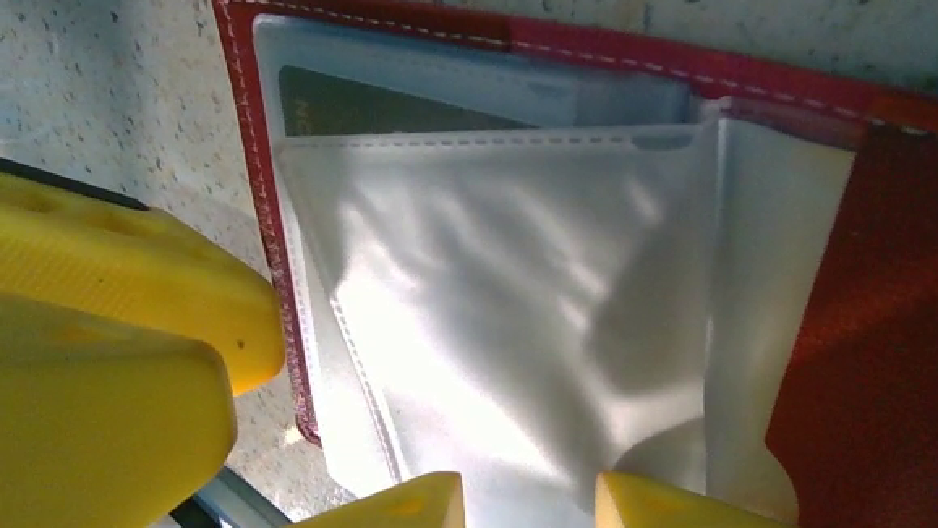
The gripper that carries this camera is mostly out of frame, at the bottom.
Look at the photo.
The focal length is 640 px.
[INFO] lateral and vertical end effector move to the red cover located at column 901, row 436: 3.9 cm to the right and 2.7 cm up
[INFO] sensor-to-red cover located at column 901, row 436 distance: 6.7 cm
